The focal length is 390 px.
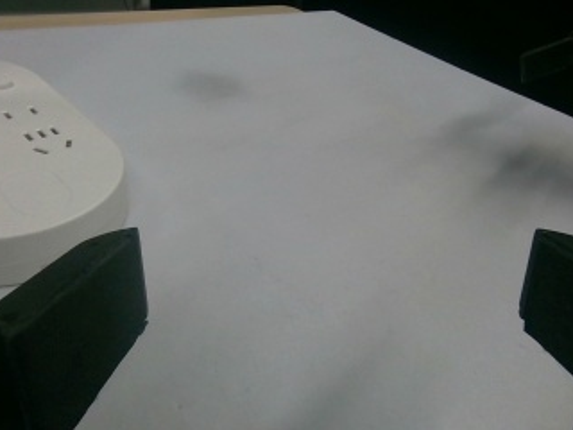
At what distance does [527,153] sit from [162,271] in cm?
38.6

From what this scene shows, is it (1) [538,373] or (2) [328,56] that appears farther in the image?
(2) [328,56]

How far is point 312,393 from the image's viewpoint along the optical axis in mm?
162

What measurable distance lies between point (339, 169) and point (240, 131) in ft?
0.274

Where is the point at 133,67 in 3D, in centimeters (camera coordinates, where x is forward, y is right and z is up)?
(35.4, -13.9, 13.4)

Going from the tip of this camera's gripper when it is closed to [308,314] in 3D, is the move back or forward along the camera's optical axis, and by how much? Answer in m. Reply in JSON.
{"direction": "forward", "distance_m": 0.079}

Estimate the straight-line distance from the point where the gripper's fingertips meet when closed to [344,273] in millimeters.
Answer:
109

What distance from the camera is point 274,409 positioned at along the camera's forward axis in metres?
0.154

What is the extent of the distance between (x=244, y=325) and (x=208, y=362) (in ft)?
0.078

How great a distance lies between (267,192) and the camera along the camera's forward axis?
25.7 cm

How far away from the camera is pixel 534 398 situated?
0.592ft

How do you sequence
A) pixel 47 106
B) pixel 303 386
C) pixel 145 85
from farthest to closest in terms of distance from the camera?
pixel 145 85, pixel 47 106, pixel 303 386

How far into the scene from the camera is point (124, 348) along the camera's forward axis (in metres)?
0.080

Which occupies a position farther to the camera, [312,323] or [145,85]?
[145,85]

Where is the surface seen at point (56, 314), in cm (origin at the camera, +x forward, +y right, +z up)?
(6.1, -3.6, -1.6)

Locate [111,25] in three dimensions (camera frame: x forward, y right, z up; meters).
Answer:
(0.414, -0.186, 0.201)

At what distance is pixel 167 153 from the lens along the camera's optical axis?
0.267 m

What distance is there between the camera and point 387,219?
0.862 feet

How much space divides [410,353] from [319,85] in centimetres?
30.9

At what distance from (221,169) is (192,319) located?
11.9 centimetres

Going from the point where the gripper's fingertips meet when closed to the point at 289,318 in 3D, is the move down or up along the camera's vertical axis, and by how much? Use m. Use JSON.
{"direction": "down", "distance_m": 0.043}

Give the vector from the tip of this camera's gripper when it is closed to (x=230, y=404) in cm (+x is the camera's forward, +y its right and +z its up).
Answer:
(4.0, -3.5, -6.8)

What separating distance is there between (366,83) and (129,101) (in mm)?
265

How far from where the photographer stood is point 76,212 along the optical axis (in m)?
0.171

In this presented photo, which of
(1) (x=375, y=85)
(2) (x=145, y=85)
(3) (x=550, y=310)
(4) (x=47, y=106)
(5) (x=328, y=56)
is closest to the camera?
(3) (x=550, y=310)

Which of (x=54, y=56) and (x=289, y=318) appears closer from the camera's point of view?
(x=289, y=318)

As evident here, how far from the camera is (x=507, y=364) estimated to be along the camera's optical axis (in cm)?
19.3
